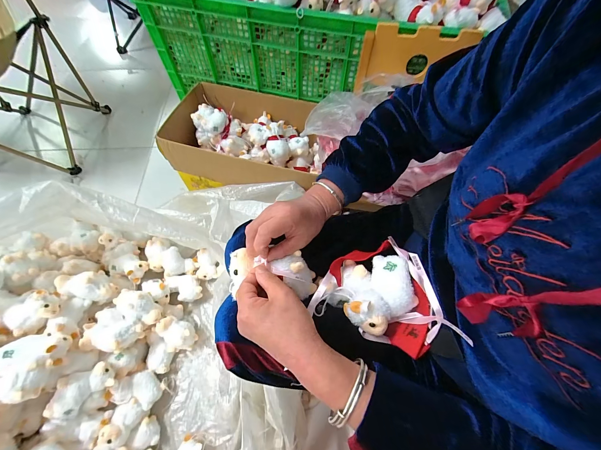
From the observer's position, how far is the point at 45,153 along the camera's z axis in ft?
3.541

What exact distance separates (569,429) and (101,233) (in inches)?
40.05

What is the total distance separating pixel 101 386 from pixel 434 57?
3.582ft

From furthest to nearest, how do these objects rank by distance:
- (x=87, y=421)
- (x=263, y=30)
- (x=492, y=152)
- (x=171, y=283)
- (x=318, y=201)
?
1. (x=171, y=283)
2. (x=263, y=30)
3. (x=87, y=421)
4. (x=318, y=201)
5. (x=492, y=152)

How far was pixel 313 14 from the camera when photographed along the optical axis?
636 millimetres

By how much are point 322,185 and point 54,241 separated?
905 mm

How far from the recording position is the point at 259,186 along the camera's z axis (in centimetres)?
75.9

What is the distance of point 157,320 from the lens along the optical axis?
26.62 inches

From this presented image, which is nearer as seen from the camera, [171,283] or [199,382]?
[199,382]

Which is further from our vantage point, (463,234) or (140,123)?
(140,123)

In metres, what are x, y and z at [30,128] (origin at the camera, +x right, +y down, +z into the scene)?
(-1.214, -0.435, 1.147)

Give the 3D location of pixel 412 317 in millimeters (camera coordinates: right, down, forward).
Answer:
(154, 127, 349)

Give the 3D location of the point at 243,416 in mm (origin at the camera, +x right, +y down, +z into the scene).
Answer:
(-112, 377, 500)

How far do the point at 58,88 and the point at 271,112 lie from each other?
937 millimetres

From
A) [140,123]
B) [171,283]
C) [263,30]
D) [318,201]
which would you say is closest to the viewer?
[318,201]

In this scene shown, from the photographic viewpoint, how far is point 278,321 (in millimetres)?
268

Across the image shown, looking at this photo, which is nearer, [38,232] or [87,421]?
[87,421]

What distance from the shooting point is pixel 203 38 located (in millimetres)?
761

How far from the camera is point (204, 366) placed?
712mm

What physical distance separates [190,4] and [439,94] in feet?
2.369

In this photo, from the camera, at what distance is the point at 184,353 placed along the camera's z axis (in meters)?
0.725

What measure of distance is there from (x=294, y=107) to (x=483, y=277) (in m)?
0.802

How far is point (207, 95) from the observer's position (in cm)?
91.4
